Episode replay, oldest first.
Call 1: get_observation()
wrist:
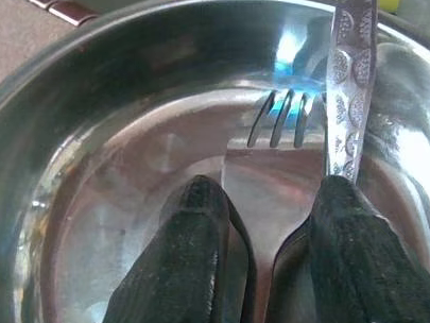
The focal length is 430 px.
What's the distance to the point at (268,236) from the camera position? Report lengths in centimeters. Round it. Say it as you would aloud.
Eleven centimetres
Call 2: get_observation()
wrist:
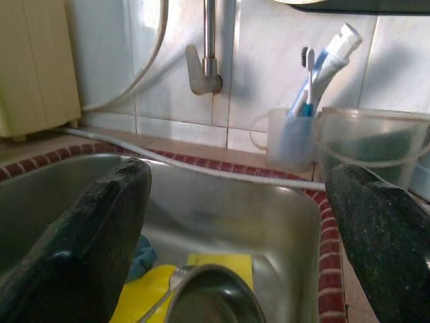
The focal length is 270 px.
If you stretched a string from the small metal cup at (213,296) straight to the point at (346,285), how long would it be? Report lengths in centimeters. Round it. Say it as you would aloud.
Fourteen centimetres
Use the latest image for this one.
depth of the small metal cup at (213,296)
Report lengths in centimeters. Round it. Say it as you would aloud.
Twenty-eight centimetres
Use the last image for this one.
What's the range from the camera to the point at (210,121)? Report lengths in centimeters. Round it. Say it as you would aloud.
Forty-seven centimetres
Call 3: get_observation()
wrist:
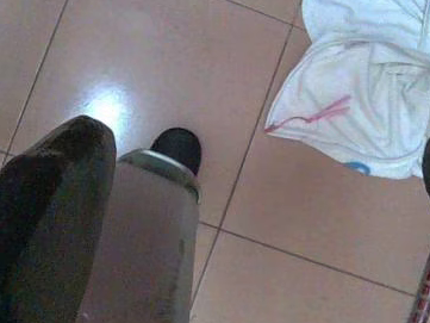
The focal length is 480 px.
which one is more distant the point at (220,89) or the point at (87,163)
The point at (220,89)
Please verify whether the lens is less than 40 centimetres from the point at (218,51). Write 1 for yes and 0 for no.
0
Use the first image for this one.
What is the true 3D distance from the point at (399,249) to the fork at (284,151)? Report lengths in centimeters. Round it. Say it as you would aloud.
Six centimetres
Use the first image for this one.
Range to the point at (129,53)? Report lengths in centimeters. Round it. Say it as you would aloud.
Thirteen centimetres
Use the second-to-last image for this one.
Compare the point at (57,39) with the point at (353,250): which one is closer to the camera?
The point at (353,250)
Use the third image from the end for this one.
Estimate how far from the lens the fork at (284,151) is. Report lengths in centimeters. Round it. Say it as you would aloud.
Thirteen centimetres
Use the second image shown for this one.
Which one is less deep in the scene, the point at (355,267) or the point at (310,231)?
The point at (355,267)
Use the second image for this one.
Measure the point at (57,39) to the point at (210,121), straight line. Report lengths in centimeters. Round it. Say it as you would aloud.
Thirty-one centimetres
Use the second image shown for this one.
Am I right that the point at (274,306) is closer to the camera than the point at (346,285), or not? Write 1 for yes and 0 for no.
0
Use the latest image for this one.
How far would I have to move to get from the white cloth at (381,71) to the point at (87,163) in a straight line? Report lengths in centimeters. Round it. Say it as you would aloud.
Sixty-three centimetres
